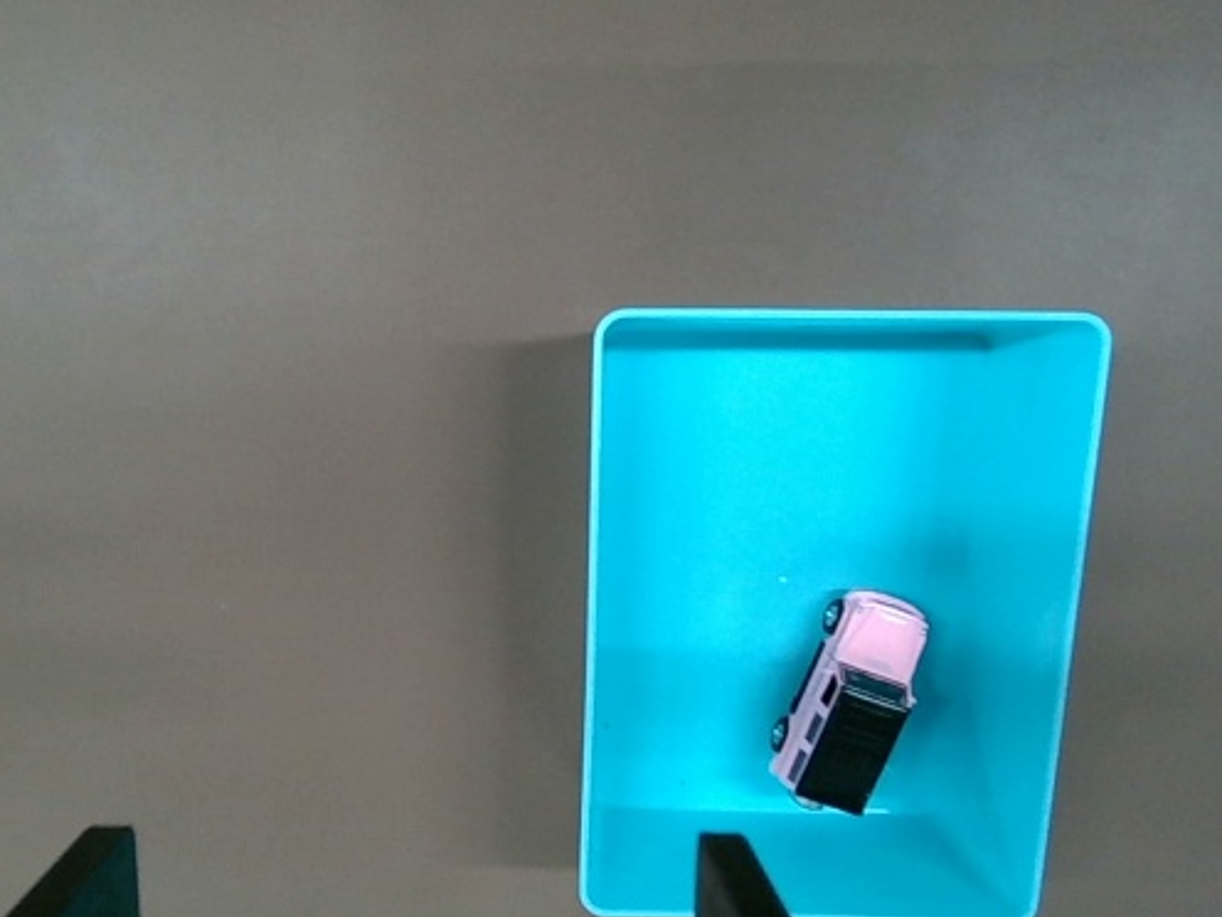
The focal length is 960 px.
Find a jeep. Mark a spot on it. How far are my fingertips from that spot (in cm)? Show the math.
Where the fingertips would meet: at (426, 854), depth ≈ 16.4 cm
Jeep: at (856, 703), depth ≈ 53.9 cm
Ahead = object depth − fingertip depth = 53.9 − 16.4 = 37.5 cm
Right of the fingertips ≈ 21.9 cm
Down from the fingertips ≈ 5.2 cm
Total distance = √(ahead² + right² + down²) = √(37.5² + 21.9² + 5.2²) = 43.7 cm
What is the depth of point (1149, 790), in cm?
58.8
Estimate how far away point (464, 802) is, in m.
0.61
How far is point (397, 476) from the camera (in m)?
0.58
